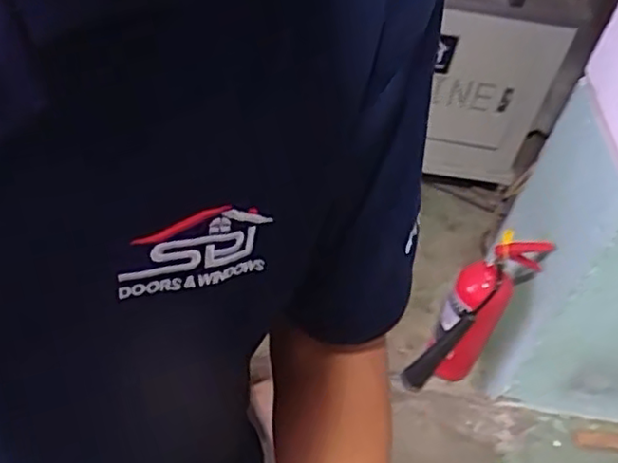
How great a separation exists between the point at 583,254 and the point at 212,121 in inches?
45.24

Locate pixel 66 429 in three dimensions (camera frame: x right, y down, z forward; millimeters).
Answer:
(-110, 90, 296)

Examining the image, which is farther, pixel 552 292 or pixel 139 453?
pixel 552 292

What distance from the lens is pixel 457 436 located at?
5.171ft

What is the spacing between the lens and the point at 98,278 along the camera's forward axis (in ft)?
0.824

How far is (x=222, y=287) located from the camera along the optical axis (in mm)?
289

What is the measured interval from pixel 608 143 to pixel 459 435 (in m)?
0.778

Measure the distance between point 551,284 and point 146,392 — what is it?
1233 millimetres

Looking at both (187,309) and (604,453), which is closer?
(187,309)

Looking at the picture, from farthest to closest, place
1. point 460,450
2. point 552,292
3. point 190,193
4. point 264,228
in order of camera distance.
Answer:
point 460,450 > point 552,292 > point 264,228 > point 190,193

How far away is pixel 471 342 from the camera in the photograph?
161.5cm

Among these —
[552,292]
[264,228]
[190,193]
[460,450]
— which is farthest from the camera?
[460,450]

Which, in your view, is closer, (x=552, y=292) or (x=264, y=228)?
(x=264, y=228)

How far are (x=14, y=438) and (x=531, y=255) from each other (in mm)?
1315

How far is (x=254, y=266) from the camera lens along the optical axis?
291mm

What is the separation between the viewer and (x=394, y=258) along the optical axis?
14.82 inches

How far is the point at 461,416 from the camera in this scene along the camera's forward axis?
1620 mm

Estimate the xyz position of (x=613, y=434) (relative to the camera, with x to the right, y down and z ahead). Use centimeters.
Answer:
(74.3, 49.4, 159.1)

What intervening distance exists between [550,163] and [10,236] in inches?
53.64

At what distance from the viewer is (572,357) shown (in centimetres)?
151.2

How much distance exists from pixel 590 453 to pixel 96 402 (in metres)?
1.564

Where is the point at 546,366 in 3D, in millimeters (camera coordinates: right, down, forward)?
(559, 319, 1537)

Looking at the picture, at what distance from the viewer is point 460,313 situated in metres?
1.503
